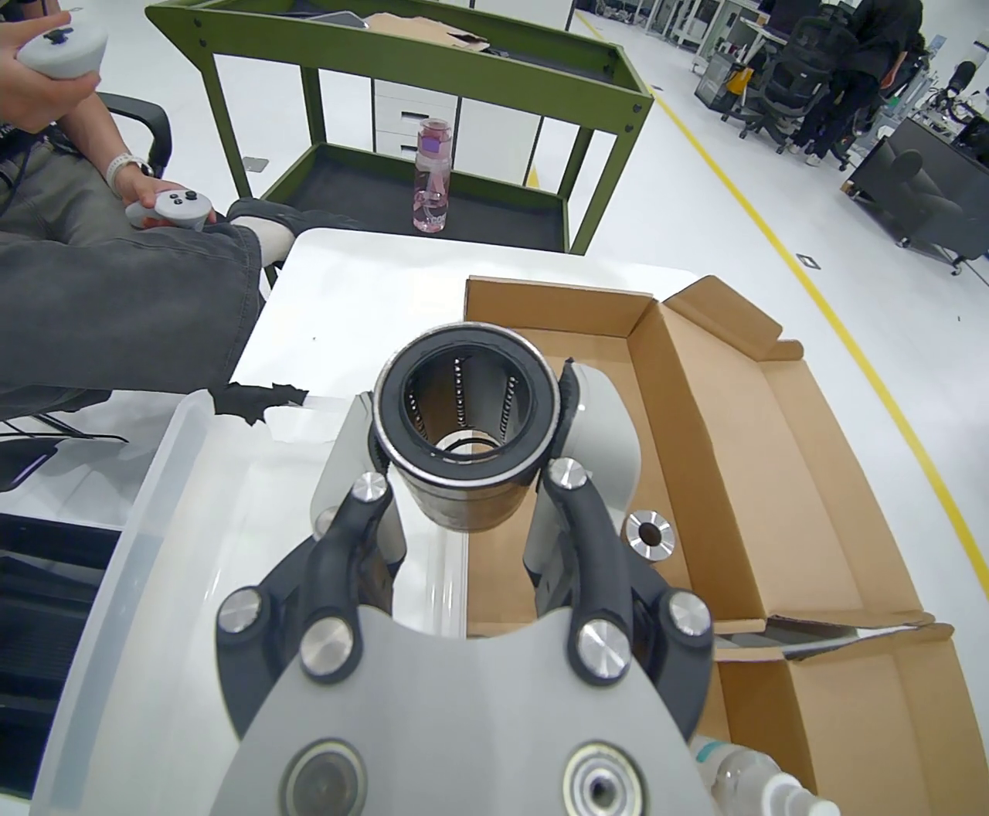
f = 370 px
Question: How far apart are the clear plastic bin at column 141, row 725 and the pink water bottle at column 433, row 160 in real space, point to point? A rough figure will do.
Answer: 0.86 meters

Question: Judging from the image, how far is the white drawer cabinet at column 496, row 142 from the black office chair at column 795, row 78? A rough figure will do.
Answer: 3.00 meters

